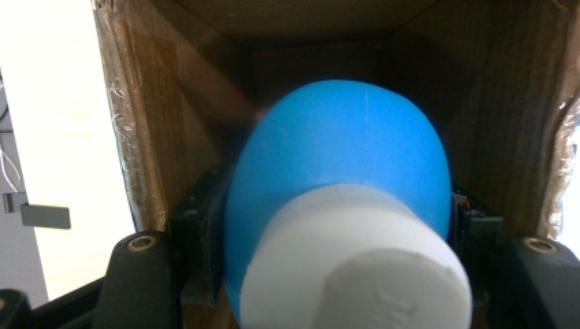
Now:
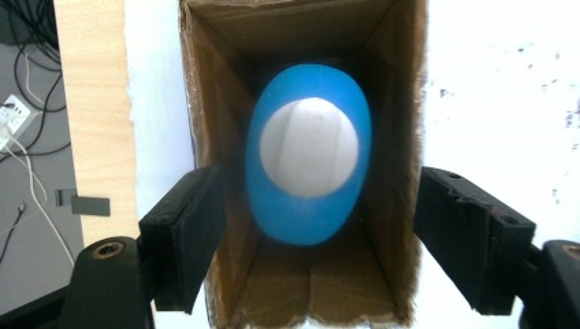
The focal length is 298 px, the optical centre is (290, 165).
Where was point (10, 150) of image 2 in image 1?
out of view
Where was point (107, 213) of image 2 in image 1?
[66, 225]
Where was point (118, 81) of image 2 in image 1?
[71, 63]
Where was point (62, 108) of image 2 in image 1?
hidden
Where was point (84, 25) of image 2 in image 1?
out of view
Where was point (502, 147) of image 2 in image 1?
hidden
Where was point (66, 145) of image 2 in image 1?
hidden
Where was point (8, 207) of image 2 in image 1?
out of view
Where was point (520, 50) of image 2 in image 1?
out of view
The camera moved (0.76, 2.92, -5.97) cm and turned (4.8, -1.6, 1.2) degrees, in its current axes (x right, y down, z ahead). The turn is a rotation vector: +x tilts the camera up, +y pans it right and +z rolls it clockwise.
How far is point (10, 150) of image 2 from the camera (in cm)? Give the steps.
Match in image 1: out of view, so can't triangulate
Depth ≈ 105.3 cm
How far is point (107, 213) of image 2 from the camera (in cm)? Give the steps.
Match in image 1: (66, 225)
Lens distortion: small
With the camera's turn undone = (66, 225) rotated by (-4.8, 1.6, -1.2) degrees = (76, 255)
Shift in y = 255 − 213 = 42 px
Pixels from centre = 255 − 165 = 90 px
Depth = (focal length × move down − pixels from centre × move ahead) ÷ shift = (298 × 2.92 − 90 × (-5.97)) ÷ 42 = (870.16 − (-537.3)) ÷ 42 = 1407.46 ÷ 42 = 33.5 cm
